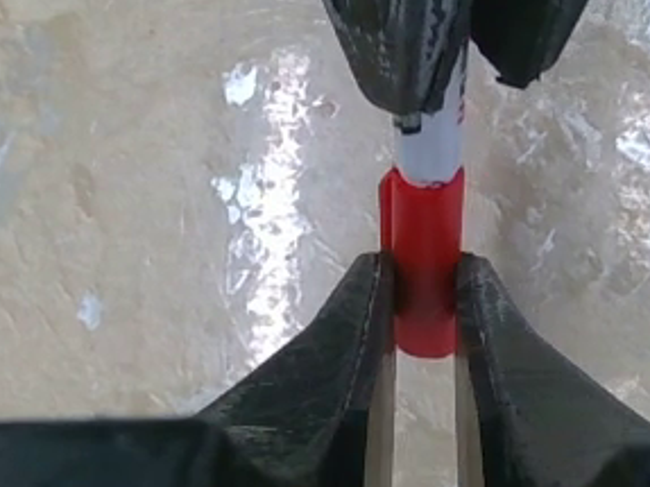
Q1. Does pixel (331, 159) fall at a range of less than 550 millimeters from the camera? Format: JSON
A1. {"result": true}

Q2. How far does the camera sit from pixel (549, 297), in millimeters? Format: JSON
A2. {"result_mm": 216}

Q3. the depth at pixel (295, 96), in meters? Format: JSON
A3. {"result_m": 0.223}

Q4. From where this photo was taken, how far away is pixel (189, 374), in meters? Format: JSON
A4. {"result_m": 0.237}

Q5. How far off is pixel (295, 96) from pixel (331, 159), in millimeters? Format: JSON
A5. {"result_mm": 18}

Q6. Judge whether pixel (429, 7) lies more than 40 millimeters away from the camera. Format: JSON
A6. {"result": true}

